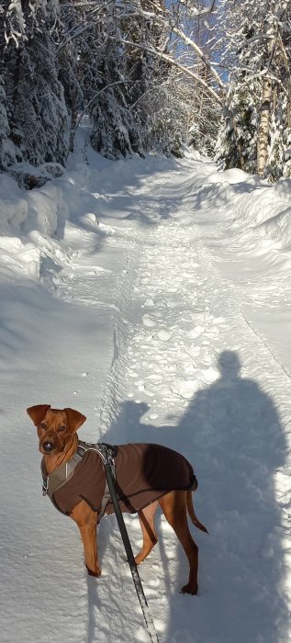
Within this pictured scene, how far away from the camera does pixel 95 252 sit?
10.3m

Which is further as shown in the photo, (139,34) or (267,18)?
(139,34)

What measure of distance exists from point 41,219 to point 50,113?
931 centimetres

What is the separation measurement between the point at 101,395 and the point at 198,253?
6.23 m

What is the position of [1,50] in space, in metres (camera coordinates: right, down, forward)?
(-4.15, -7.82, 12.52)

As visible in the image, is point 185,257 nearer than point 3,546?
No

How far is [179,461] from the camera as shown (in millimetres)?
2641

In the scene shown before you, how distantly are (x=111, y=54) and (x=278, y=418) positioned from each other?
15253 millimetres

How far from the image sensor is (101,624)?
2.37 meters

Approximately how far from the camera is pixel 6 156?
12.9 meters

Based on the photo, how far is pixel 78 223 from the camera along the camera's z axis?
11.9 meters

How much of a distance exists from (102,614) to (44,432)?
1.07 metres

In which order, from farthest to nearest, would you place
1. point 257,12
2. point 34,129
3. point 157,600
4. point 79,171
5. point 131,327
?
point 79,171 → point 34,129 → point 131,327 → point 257,12 → point 157,600

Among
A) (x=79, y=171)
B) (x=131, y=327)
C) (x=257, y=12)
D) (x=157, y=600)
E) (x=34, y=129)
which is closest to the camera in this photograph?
(x=157, y=600)

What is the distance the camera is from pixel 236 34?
22.1ft

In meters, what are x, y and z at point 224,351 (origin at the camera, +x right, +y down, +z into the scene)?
(1.04, 0.39, 5.70)

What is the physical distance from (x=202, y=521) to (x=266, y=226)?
8762 mm

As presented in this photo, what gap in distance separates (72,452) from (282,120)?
1915 cm

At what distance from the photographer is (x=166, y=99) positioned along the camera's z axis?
1323cm

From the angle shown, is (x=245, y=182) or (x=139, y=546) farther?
(x=245, y=182)

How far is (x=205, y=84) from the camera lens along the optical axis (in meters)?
9.02

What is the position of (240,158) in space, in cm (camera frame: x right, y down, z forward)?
(494, -843, 2247)

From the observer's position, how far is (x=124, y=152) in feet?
99.7
